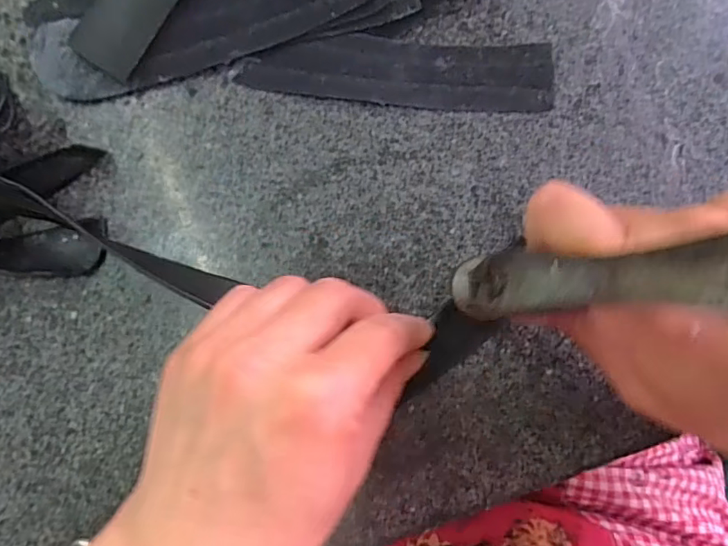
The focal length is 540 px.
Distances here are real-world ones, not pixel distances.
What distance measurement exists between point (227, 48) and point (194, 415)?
0.552 feet

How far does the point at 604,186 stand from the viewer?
0.26m

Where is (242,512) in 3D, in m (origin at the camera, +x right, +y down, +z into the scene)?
(-0.038, 0.074, 0.168)

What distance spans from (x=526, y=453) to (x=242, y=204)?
0.18 meters

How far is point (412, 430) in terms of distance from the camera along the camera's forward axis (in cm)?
24.7

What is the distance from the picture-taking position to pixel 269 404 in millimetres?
166

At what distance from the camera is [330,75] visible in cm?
25.6

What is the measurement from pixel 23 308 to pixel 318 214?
0.14 metres

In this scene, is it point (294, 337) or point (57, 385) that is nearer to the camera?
point (294, 337)

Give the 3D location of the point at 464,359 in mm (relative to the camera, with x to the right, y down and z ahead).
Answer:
(47, 40, 250)

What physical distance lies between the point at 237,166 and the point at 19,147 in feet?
0.33

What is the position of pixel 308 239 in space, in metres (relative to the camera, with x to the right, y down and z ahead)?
(-0.026, -0.016, 0.253)

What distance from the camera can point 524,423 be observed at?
0.25 metres

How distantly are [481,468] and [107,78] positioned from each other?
0.25 meters

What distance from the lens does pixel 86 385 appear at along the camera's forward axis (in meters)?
0.25

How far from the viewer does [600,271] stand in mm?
147

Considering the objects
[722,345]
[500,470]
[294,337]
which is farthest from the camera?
[500,470]

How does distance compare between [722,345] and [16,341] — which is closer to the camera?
[722,345]

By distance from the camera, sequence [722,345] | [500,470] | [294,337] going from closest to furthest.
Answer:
1. [722,345]
2. [294,337]
3. [500,470]

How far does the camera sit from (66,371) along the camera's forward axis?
0.25m

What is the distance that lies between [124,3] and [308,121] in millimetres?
97

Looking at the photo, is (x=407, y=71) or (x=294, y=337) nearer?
(x=294, y=337)

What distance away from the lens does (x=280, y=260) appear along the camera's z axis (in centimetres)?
25.2
